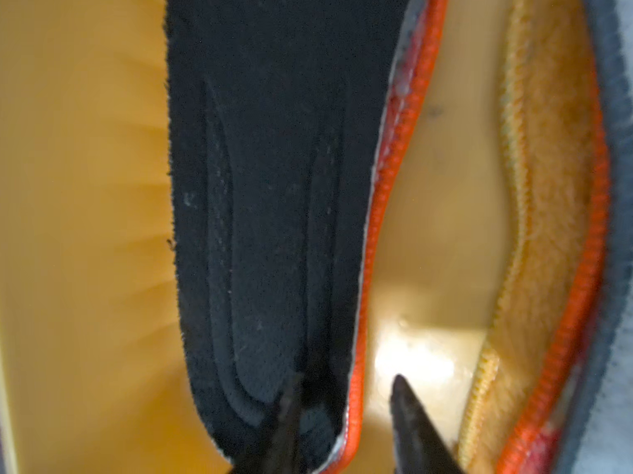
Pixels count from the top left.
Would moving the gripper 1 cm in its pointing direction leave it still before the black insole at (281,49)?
yes

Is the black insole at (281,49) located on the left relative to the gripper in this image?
yes

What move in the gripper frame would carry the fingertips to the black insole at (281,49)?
left: 1.8 cm, then up: 9.5 cm, then forward: 2.7 cm

